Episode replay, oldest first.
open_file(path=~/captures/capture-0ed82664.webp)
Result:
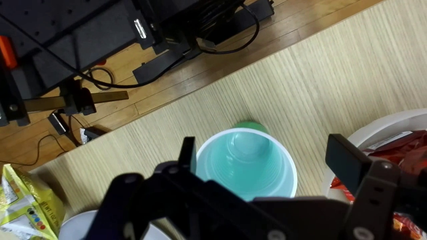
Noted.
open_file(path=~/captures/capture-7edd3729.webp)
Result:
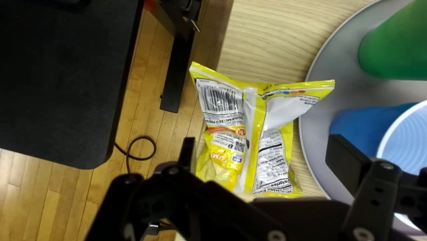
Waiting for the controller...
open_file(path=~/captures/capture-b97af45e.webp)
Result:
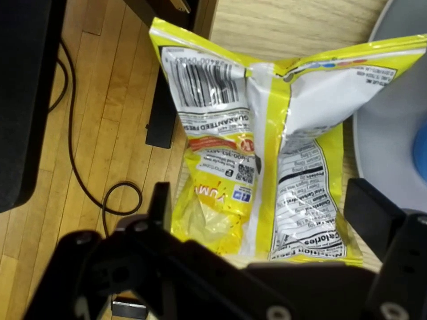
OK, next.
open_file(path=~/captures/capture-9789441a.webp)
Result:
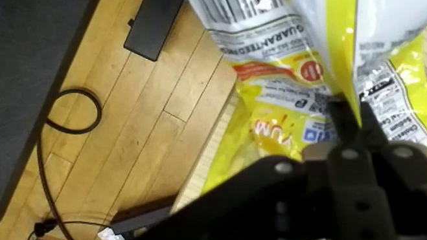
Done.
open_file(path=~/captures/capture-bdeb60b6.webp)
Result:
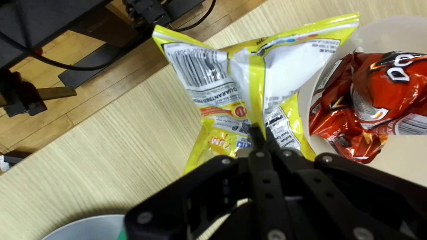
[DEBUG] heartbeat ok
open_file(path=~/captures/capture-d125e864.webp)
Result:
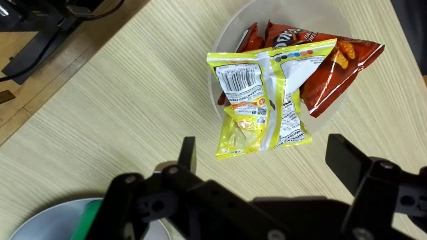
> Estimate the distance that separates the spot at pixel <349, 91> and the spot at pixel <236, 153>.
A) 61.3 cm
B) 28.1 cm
B
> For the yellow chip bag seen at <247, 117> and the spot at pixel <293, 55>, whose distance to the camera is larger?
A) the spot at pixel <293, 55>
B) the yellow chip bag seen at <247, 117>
B
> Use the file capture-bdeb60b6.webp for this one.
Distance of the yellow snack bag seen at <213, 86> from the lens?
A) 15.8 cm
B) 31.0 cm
A
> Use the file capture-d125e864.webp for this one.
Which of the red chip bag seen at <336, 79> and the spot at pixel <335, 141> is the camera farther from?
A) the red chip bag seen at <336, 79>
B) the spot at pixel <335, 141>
A
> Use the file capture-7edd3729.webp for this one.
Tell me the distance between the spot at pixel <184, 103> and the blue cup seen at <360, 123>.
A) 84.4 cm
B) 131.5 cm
A
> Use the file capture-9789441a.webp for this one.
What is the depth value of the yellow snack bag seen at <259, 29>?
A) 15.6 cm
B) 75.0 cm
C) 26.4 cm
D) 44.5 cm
A
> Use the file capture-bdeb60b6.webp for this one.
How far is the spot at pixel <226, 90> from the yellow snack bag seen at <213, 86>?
0.9 cm
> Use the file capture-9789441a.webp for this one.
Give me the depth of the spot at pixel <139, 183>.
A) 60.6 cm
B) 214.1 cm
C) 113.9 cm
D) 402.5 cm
C
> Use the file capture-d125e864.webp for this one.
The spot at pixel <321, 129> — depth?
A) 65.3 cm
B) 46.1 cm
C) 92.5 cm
B
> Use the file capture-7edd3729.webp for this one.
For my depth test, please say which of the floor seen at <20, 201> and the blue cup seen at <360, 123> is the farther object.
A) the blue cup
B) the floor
B
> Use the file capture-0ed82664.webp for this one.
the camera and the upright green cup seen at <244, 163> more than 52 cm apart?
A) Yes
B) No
B
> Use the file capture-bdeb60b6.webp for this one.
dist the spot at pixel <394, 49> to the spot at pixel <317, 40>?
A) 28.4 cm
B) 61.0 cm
A
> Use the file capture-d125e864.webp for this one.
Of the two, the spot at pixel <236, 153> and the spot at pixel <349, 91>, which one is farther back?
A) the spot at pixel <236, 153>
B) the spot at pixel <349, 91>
B
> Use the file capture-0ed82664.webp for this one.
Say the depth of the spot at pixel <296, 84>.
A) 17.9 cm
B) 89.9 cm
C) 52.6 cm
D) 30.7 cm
D
